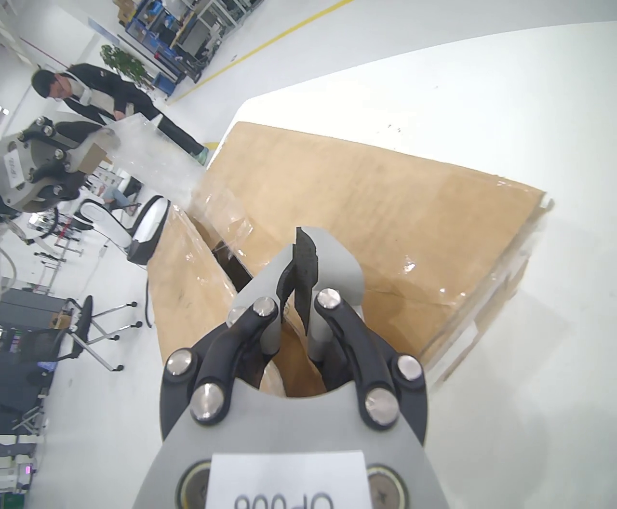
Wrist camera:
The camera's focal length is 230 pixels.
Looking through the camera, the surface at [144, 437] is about 1441 mm away.
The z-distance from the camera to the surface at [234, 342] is 72 mm.
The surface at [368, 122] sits 368 mm from the camera.
